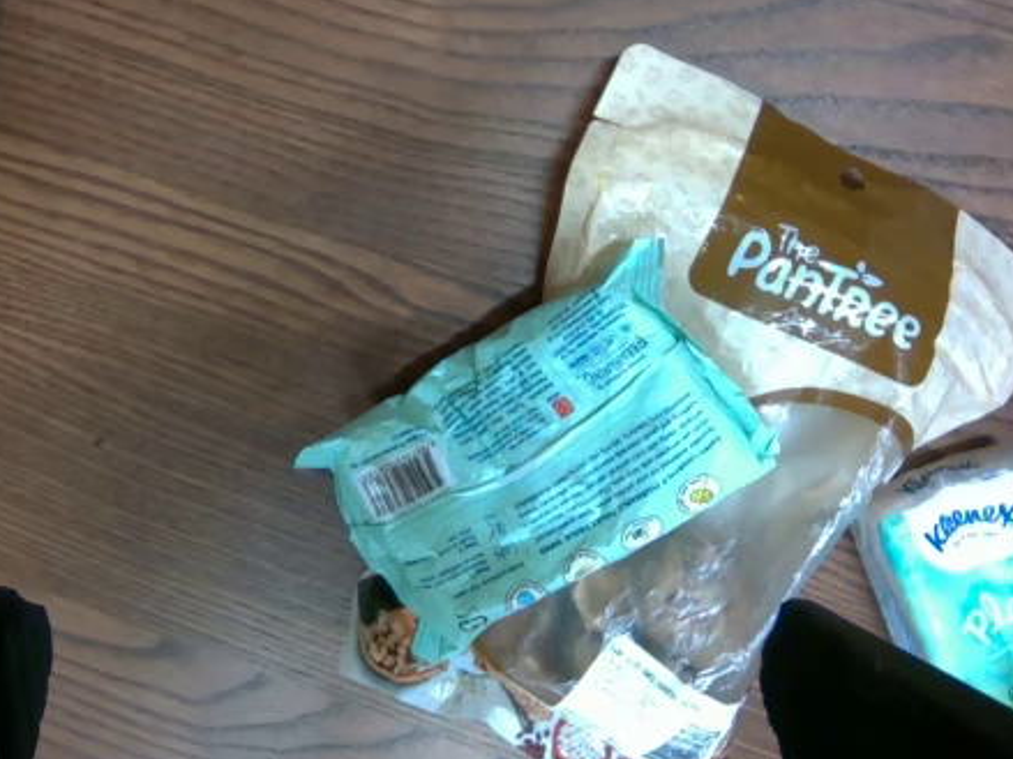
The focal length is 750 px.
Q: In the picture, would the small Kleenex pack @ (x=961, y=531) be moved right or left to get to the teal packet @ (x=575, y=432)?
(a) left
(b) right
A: (a) left
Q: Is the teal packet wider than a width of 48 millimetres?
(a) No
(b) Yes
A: (b) Yes
